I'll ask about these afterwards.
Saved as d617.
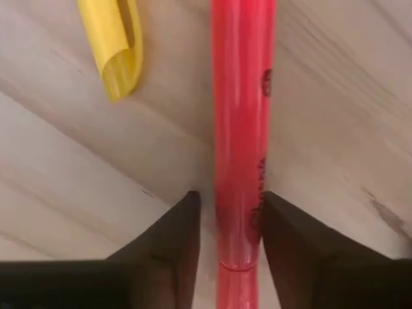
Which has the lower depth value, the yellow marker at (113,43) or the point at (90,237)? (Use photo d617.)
Between the yellow marker at (113,43) and the point at (90,237), the lens is nearest to the yellow marker at (113,43).
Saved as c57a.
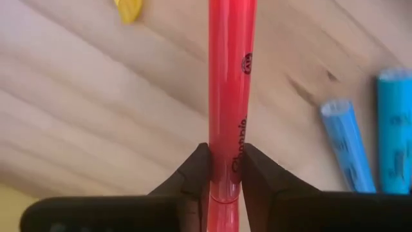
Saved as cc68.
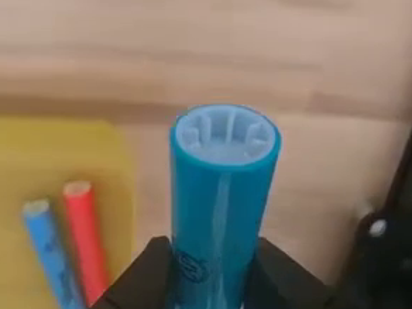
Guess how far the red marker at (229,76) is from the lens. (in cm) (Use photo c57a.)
Measured from the camera, the red marker at (229,76) is 8.1 centimeters away.
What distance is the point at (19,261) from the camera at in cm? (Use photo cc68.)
From the look of it, the point at (19,261) is 29.6 centimeters from the camera.
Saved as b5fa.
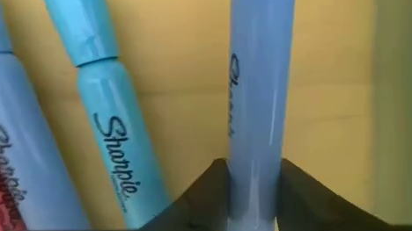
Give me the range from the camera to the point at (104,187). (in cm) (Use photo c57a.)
From the look of it, the point at (104,187) is 16.1 centimeters from the camera.
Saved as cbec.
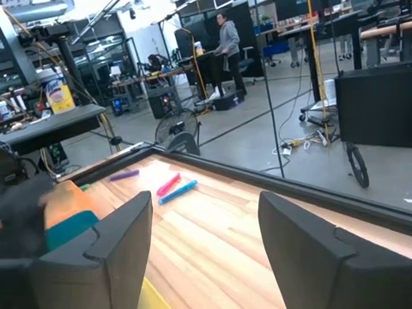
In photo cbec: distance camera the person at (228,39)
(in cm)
Relative to the camera, the person at (228,39) sits at a depth of 413.7 centimeters.
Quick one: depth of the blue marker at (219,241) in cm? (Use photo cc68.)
In camera coordinates, the blue marker at (219,241) has a depth of 8.6 centimeters.
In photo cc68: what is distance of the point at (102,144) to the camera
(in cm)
The point at (102,144) sits 24.9 centimeters from the camera.
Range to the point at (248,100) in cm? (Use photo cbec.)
Relative to the camera, the point at (248,100) sits at a depth of 468.0 centimeters.
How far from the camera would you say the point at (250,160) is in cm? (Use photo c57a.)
The distance from the camera to the point at (250,160) is 8.4 centimeters.
